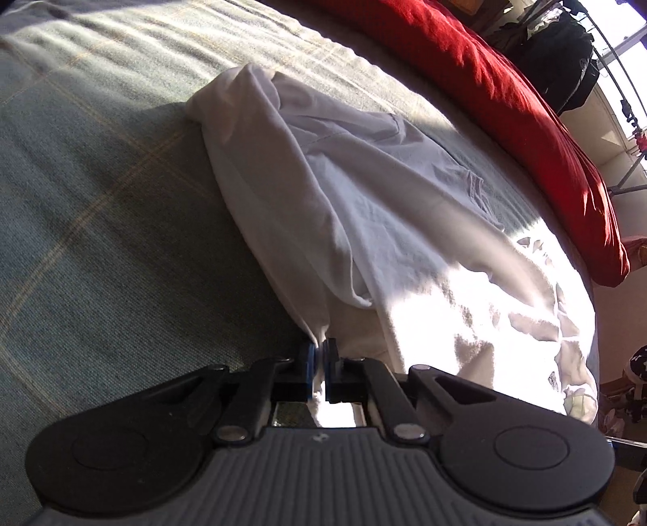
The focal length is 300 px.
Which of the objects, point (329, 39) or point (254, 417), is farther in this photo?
point (329, 39)

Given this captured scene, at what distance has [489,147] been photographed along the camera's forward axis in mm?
431

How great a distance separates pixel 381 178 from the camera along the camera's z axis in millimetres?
224

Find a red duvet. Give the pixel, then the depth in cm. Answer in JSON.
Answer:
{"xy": [505, 89], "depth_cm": 39.7}

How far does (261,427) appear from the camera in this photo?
0.064 meters

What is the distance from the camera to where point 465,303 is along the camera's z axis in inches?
8.03

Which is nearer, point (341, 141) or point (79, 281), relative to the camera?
point (79, 281)

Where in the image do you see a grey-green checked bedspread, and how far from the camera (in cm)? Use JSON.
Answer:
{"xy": [101, 211], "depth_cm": 13.3}

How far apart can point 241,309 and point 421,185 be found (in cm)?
17.4

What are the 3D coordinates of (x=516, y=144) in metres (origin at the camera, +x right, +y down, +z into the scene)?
(0.373, -0.245, 0.444)

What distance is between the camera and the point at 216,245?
0.161 metres

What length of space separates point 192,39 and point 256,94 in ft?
0.585

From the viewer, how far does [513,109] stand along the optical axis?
0.403 metres

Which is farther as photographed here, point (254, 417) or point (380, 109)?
point (380, 109)

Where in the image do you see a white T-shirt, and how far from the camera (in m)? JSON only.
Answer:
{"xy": [364, 194], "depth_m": 0.214}

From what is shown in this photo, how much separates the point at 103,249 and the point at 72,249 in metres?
0.019

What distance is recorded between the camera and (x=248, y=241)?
0.514 feet

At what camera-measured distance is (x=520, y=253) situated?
11.05 inches

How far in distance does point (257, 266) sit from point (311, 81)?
0.217 m

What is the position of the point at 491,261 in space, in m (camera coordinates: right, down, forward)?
(0.176, -0.013, 0.274)
